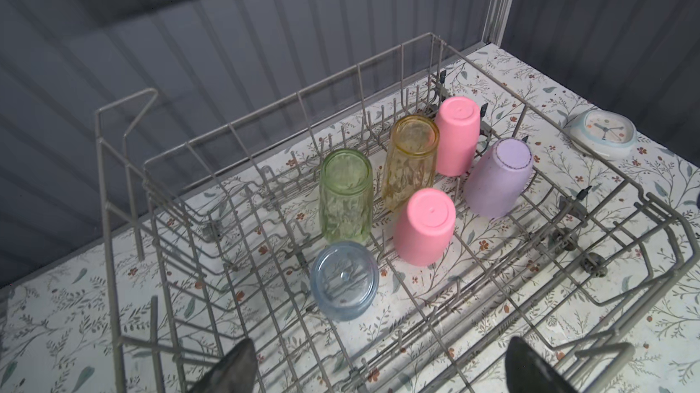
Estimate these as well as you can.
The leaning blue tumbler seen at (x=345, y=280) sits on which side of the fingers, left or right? Left
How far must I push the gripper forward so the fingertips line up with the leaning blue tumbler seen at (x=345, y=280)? About 14.2 cm
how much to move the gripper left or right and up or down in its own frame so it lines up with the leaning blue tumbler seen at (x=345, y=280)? 3.0 cm to the left; 10.1 cm down
